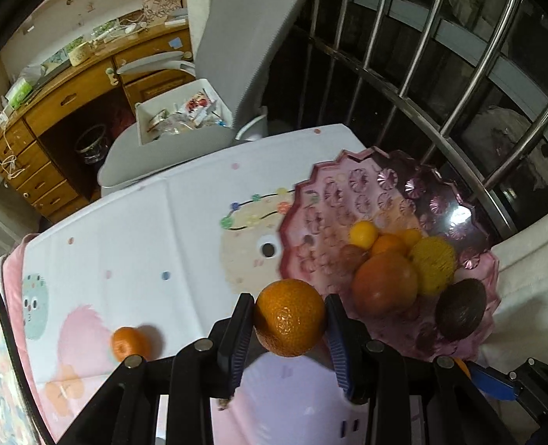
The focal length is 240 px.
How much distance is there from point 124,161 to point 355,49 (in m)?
0.524

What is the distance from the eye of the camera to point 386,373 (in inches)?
2.19

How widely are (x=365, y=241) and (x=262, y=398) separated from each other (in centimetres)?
20.3

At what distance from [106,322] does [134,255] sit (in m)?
0.096

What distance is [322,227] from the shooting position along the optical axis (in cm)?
25.5

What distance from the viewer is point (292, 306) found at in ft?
0.330

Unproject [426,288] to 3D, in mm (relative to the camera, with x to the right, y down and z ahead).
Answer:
(157, 65, 204)

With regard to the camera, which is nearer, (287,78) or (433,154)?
(433,154)

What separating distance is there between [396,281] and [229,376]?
181mm

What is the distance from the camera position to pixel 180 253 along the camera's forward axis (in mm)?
273

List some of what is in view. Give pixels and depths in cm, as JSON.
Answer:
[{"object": "reddish-orange fruit", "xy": [385, 284], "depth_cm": 19.6}, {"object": "pink bowl", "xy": [307, 195], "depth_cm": 23.8}, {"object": "dark avocado", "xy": [461, 308], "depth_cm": 16.4}]

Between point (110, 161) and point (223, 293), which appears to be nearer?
point (223, 293)

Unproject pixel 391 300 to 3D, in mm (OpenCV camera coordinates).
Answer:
(108, 70, 192)

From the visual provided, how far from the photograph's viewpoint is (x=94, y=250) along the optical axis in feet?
0.889

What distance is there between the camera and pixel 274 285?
0.112 m

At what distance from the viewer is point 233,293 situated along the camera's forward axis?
25.2 centimetres

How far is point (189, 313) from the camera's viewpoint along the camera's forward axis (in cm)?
23.9

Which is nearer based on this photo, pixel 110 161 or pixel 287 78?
pixel 110 161
